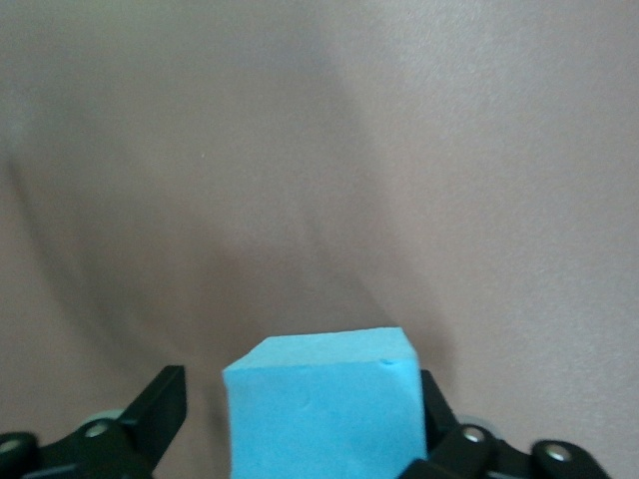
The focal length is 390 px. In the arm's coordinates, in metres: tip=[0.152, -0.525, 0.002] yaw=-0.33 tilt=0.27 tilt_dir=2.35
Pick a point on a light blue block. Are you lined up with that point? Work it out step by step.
Light blue block: at (326, 406)
Spot straight below the gripper: (298, 390)
Gap right in the picture ~ 0.024 m
Gap up in the picture ~ 0.011 m (as if seen from straight overhead; perspective puts the point's pixel below the landing spot)
Picture right, in the arm's axes = (cos(yaw), sin(yaw)) = (cos(-0.33), sin(-0.33)) = (0.946, -0.324)
Picture up, in the arm's axes = (-sin(yaw), cos(yaw)) = (0.324, 0.946)
Move = gap right * picture right + gap up * picture up = 0.024 * (0.946, -0.324) + 0.011 * (0.324, 0.946) = (0.026, 0.003) m
New position = tip + move = (0.152, -0.525) + (0.026, 0.003) = (0.178, -0.522) m
Length of the move = sqrt(0.026**2 + 0.003**2) = 0.026 m
Lined up (within 0.02 m)? 0.026 >= 0.02, so no
